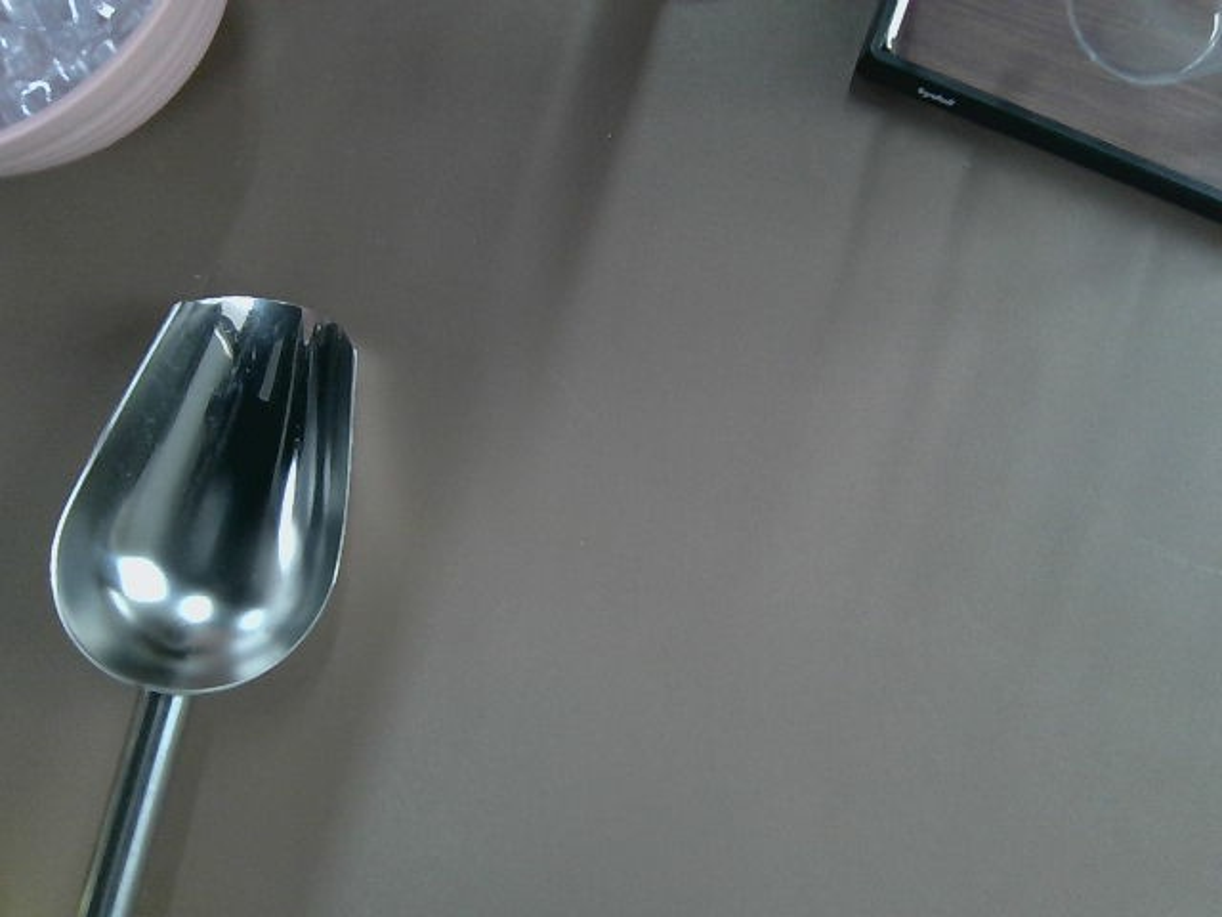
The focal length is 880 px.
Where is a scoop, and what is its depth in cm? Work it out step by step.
Location: (212, 516)
Endpoints: (54, 538), (284, 659)
Size in the image = sqrt((284 - 54)**2 + (659 - 538)**2) = 260 px
Actual size ~ 8.8 cm
Depth = focal length * actual size / size in the image = 880 * 8.8 / 260 = 29.8 cm
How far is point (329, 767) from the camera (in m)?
0.351
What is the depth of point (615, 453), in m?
0.355
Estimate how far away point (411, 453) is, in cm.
35.0
